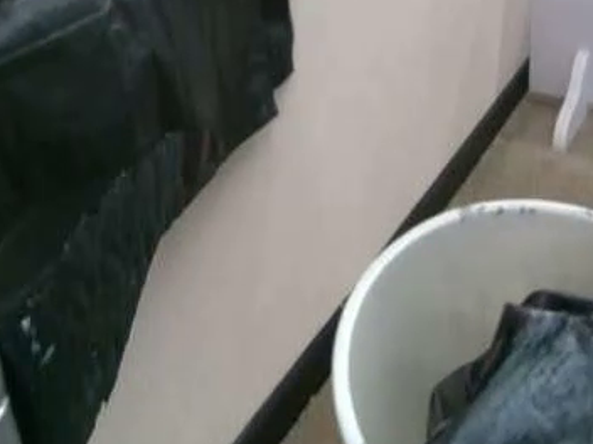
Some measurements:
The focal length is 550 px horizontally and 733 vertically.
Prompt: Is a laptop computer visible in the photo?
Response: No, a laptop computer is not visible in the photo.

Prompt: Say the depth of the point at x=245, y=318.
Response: ~60.5 cm.

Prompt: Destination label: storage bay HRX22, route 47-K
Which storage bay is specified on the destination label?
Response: The destination label specifies storage bay HRX22.

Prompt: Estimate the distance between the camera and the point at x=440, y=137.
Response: ~91.5 cm.

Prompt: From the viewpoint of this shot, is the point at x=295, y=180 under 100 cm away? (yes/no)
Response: Yes.

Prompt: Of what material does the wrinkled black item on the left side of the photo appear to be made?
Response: Thin, flexible plastic

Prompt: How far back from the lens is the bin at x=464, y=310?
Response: ~46.3 cm.

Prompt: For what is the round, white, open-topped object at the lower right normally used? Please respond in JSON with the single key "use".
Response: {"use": "holding waste or other discarded items"}

